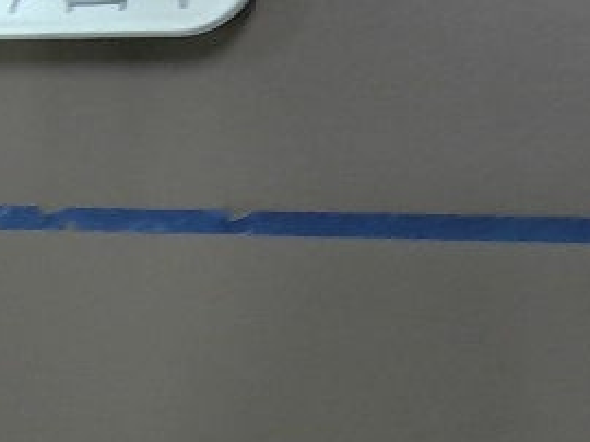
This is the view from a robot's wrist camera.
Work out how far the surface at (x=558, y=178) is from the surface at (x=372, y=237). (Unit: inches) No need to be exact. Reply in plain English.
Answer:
~3 inches
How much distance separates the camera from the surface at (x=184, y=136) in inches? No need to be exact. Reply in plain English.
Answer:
About 16 inches from the camera.
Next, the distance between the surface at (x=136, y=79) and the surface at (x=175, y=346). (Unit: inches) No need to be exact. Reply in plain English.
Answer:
Looks like 4 inches.
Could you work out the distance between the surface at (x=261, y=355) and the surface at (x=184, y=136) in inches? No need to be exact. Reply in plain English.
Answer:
Estimated: 4 inches.
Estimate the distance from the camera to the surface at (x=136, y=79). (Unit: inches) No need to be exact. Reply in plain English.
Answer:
Estimated at 16 inches.
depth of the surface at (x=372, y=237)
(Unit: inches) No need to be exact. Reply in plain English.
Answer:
15 inches.
